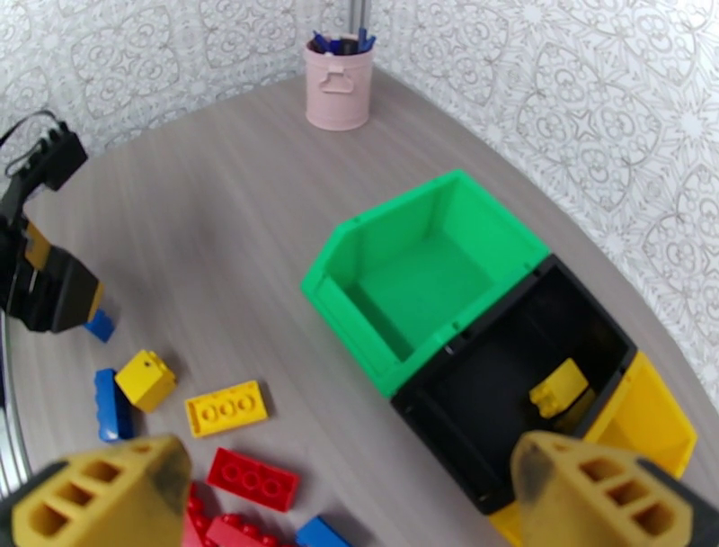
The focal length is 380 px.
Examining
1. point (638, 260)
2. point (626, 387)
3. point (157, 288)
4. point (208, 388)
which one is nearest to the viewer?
point (626, 387)

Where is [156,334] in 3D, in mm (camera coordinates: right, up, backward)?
(-188, -53, -314)

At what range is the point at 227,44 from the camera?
0.530 meters

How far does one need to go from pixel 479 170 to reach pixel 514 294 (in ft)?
0.841

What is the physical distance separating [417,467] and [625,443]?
0.721 feet

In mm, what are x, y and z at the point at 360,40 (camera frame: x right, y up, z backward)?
(6, 320, -433)

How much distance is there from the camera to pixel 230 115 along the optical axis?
0.510 metres

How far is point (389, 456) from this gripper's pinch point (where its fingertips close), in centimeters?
20.5

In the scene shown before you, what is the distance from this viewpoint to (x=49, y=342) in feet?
0.955

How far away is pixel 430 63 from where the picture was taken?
21.66 inches

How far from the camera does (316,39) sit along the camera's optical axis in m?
0.432

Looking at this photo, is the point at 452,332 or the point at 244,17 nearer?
the point at 452,332

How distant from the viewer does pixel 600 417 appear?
0.695 ft

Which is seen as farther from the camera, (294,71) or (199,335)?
(294,71)

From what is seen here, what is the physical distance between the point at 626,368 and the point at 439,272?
0.207 m

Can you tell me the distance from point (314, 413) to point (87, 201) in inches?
16.24

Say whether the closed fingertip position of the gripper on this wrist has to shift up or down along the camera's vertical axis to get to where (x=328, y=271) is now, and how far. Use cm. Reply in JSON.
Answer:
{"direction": "up", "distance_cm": 5.4}

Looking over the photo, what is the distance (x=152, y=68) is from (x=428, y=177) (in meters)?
0.487

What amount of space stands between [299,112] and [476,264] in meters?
0.343

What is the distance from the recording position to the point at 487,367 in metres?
0.314

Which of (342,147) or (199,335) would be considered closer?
(199,335)

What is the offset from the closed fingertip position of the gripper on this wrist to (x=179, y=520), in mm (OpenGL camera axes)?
(-51, -17, 14)

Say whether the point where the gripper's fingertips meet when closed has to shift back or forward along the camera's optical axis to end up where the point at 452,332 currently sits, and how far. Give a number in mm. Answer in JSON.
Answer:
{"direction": "forward", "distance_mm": 157}

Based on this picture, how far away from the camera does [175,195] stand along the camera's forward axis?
411mm

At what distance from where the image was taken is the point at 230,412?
272 mm

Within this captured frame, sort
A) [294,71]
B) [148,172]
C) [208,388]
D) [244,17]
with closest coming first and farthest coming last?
[208,388] < [148,172] < [244,17] < [294,71]

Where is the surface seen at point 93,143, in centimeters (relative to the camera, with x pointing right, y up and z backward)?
(-46.4, 23.5, -49.7)
